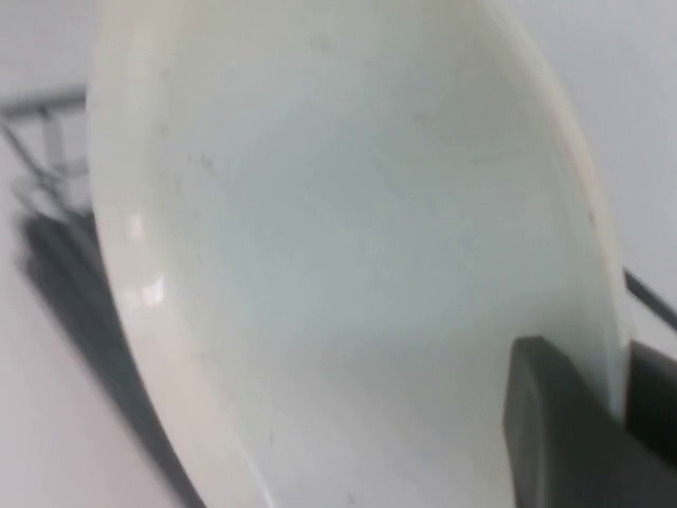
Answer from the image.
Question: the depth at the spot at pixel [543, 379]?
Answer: 0.094 metres

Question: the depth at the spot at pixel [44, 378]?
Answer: 0.428 metres

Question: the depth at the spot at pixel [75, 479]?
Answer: 0.391 metres

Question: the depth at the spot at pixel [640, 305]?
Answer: 0.458 metres

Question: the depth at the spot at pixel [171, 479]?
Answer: 0.396 metres

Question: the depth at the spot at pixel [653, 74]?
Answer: 0.393 metres

